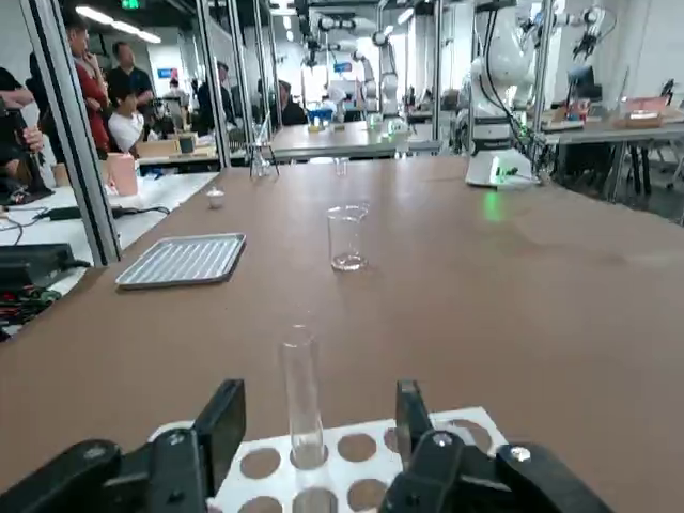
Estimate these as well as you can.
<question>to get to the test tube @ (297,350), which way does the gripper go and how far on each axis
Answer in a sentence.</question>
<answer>Go 0.015 m to the left, 0.001 m up and 0.049 m forward.</answer>
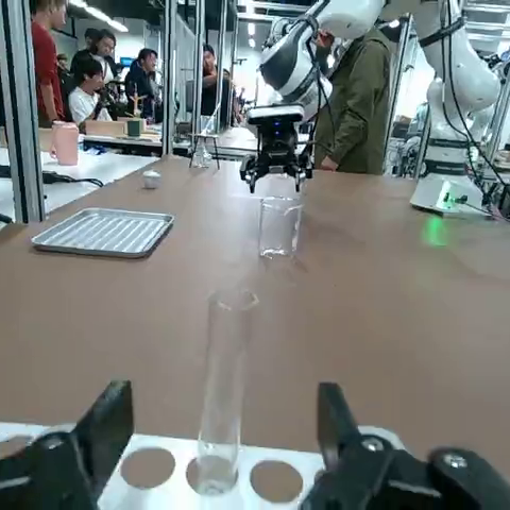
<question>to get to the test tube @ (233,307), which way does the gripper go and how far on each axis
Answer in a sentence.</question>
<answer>Go 0.003 m to the right, 0.033 m up and 0.003 m forward.</answer>
